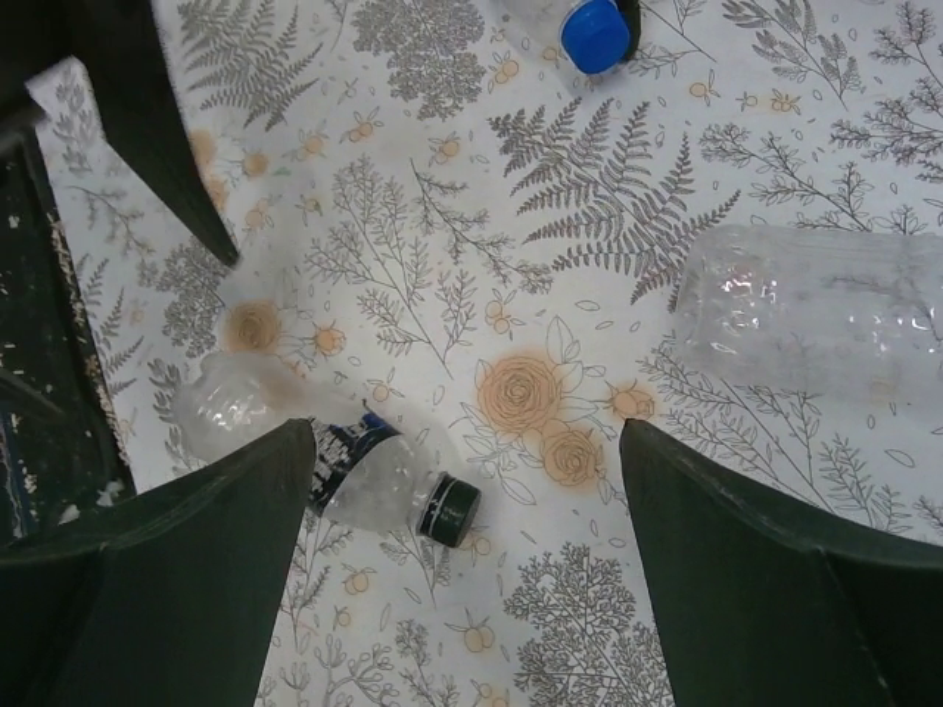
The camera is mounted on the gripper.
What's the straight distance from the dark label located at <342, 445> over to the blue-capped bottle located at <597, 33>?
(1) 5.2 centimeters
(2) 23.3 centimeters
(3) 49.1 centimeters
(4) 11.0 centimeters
(2)
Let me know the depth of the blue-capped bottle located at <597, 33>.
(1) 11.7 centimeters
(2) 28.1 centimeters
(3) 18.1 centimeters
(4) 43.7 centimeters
(2)
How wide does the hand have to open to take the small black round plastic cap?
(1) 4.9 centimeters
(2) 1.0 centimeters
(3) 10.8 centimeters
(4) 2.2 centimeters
(4)
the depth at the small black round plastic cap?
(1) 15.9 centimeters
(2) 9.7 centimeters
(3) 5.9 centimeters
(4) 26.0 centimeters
(4)
